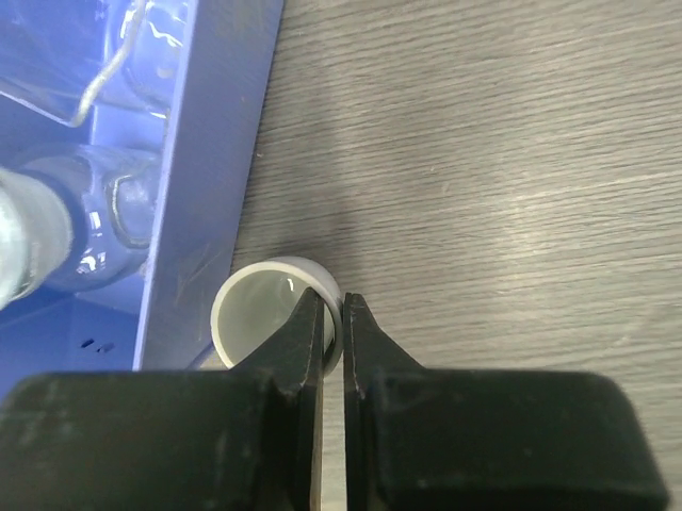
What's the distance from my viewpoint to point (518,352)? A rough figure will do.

17 cm

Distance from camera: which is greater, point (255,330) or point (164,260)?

Point (255,330)

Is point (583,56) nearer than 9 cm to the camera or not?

No

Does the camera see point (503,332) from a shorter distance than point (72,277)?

No

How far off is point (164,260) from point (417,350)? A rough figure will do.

11 cm

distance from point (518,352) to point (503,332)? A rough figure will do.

1 cm

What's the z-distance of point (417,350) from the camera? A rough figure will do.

18 cm

